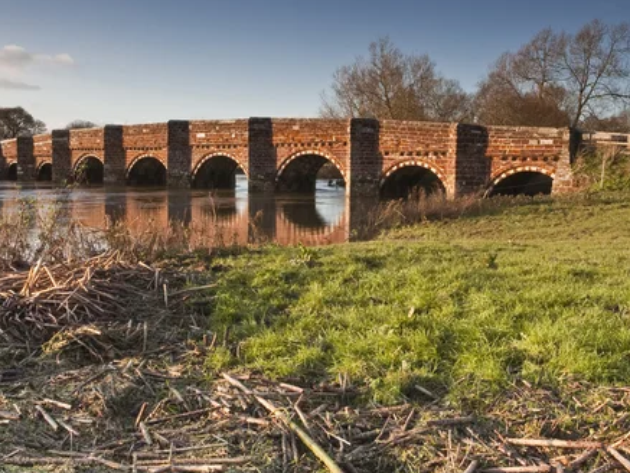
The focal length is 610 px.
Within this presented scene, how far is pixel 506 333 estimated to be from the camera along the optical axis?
4.27 metres

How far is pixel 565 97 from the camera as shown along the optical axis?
1417 inches

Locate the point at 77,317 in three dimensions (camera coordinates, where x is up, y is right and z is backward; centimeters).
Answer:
(-63, -184, -471)

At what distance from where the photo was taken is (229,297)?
17.8 feet

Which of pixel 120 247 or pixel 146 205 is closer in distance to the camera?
pixel 120 247

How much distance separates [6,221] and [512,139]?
54.4ft

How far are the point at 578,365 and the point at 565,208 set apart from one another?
38.7ft

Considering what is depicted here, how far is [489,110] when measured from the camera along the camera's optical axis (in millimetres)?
36142

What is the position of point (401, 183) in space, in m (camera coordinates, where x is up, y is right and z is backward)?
(2.20, 3.61, -25.78)

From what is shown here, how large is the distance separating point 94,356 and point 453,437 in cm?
248

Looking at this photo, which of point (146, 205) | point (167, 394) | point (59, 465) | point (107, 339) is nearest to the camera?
point (59, 465)

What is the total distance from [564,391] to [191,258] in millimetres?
5101

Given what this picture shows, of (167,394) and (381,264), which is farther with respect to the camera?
(381,264)

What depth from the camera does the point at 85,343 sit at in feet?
13.9

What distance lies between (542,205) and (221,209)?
1131 centimetres

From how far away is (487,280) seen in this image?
575 cm

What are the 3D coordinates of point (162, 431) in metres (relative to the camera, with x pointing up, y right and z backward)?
(-0.97, -0.76, -3.03)

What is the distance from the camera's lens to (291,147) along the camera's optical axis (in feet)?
88.5

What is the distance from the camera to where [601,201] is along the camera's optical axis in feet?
50.0

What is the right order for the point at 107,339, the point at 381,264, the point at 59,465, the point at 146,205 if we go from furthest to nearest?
the point at 146,205 > the point at 381,264 > the point at 107,339 > the point at 59,465

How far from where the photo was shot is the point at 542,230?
1174 centimetres

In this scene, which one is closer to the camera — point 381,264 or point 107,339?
point 107,339

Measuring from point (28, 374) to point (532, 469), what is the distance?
9.80 feet
